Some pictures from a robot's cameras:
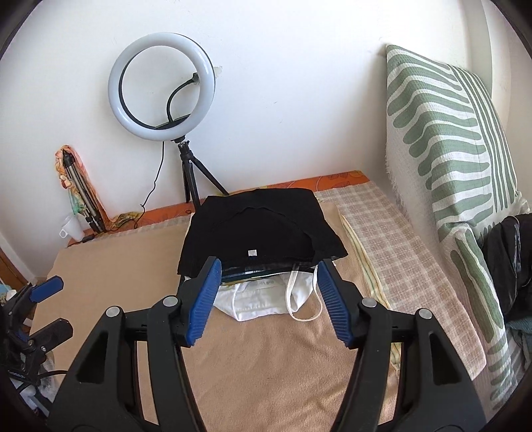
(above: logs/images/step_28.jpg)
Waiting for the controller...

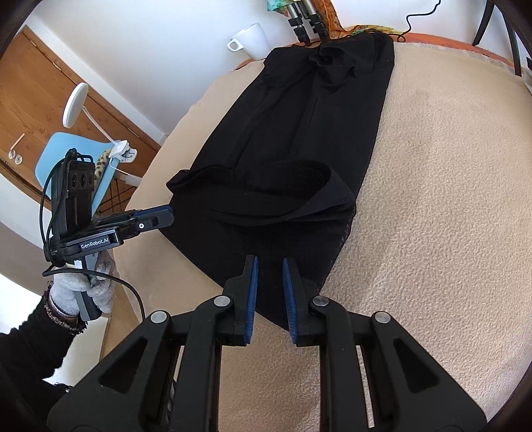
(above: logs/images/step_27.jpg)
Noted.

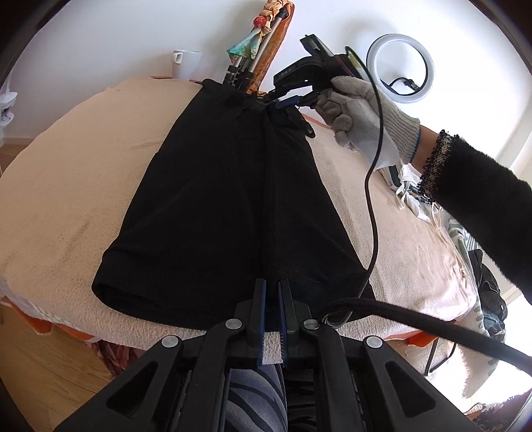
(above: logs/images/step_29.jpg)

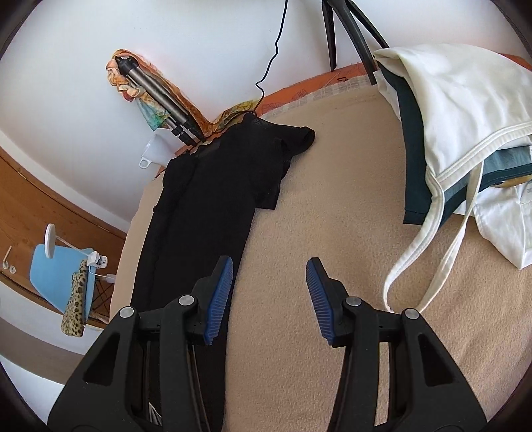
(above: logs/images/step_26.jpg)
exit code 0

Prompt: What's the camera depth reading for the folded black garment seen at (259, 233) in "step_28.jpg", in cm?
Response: Approx. 33 cm

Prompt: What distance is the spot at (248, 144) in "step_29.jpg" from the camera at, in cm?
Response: Approx. 26 cm

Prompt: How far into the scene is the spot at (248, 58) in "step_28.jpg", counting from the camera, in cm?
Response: Approx. 37 cm

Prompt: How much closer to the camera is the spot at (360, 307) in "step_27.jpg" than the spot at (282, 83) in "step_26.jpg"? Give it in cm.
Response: 26 cm

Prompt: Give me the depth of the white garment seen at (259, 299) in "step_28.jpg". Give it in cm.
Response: Approx. 30 cm

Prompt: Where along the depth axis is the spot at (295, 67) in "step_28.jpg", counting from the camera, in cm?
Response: Approx. 39 cm

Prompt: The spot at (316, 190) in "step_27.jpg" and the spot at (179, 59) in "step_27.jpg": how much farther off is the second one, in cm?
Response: Approx. 44 cm

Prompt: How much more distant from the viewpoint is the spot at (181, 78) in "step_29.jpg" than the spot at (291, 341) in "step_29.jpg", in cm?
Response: Approx. 33 cm

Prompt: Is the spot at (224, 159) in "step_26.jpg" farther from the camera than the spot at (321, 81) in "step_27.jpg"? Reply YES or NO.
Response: YES

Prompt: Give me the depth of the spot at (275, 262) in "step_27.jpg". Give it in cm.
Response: Approx. 14 cm

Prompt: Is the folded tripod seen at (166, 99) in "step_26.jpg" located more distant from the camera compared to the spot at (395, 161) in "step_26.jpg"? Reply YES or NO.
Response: YES

